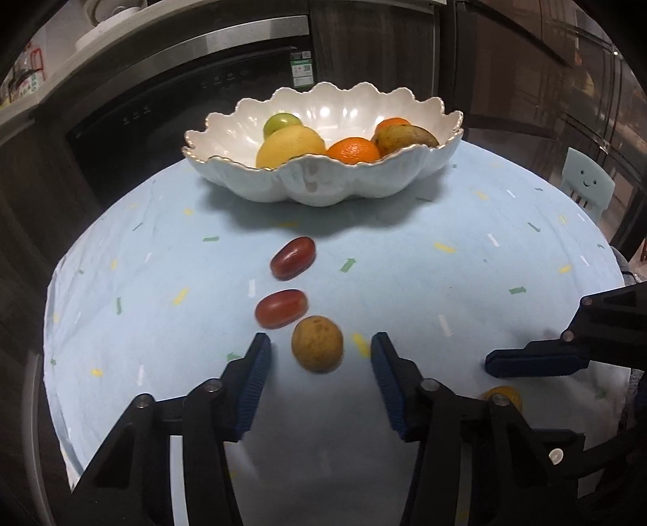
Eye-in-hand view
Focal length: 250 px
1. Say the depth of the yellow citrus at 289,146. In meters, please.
0.172 m
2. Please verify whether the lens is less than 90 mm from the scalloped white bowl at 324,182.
no
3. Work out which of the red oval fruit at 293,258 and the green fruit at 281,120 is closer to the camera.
the red oval fruit
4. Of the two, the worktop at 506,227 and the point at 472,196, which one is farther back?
the point at 472,196
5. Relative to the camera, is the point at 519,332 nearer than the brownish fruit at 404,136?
yes
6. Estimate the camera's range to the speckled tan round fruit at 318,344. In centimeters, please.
10.7 cm
